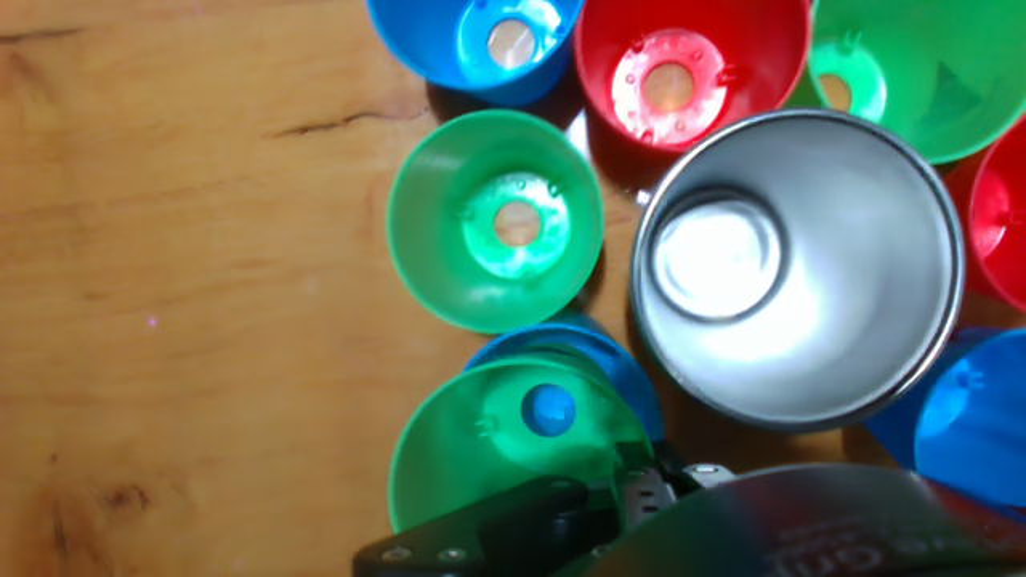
Distance between the shiny steel cup located at (795, 263) and the free green cup located at (499, 217) please
Give it in inches. Approximately 5.4 inches
To grasp the shiny steel cup located at (795, 263), what opening width is needed in inches? Approximately 3.6 inches
What's the distance from my viewpoint to the shiny steel cup located at (795, 263) in inches? Approximately 12.8 inches
Estimate how far from the lens the free green cup located at (499, 217) is. Give it in inches. Approximately 13.5 inches
